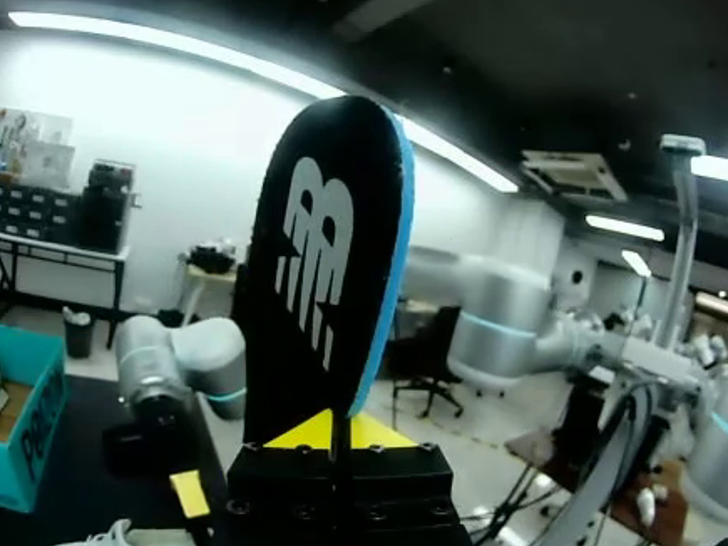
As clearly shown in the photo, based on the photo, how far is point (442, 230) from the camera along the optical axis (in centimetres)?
432.2

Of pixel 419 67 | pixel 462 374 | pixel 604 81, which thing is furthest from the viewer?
pixel 419 67

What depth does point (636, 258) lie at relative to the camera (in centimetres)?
520.0

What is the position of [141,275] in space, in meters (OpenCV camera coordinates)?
(-1.914, 0.019, 2.620)

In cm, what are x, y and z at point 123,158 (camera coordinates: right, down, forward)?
(-200.1, -97.2, 234.6)

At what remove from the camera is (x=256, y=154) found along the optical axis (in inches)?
117.63

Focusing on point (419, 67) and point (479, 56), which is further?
point (419, 67)

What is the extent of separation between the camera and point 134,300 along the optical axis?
262.8 cm

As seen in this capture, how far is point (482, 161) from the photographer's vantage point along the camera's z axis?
373.8 cm

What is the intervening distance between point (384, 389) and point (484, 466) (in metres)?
1.209

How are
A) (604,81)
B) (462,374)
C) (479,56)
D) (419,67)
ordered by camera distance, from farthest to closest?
(419,67), (479,56), (604,81), (462,374)

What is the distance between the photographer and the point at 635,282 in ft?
17.808

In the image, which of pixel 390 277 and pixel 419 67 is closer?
pixel 390 277

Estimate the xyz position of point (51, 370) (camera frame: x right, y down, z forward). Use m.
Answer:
(-0.622, 0.197, 0.479)

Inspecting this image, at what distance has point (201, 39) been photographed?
204.1 cm

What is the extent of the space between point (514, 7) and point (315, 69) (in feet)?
5.721

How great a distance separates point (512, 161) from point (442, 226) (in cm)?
129.9

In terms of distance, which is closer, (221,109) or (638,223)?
(221,109)

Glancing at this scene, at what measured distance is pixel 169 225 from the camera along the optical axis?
2.678m

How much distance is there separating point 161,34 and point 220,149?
1.189 meters

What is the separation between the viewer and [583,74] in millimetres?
2323

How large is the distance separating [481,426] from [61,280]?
3934mm

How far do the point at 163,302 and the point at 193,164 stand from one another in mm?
1241
